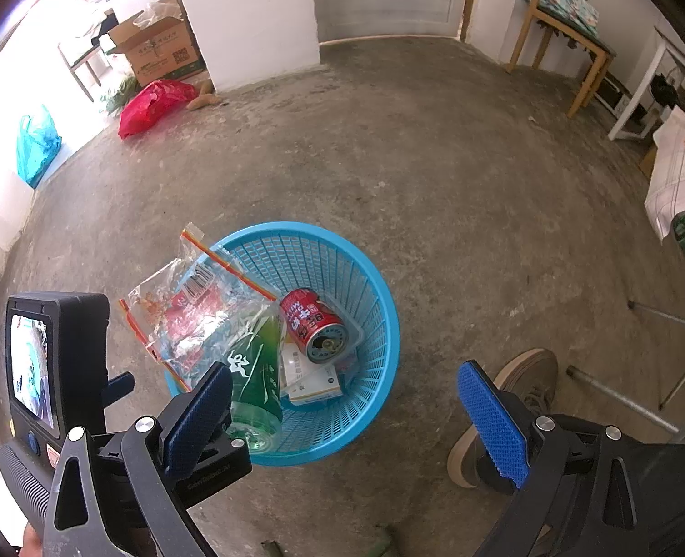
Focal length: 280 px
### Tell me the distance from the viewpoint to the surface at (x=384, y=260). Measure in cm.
Approx. 51 cm

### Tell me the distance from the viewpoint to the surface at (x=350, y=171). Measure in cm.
Approx. 60 cm

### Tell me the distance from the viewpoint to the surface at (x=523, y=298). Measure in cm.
Approx. 47 cm

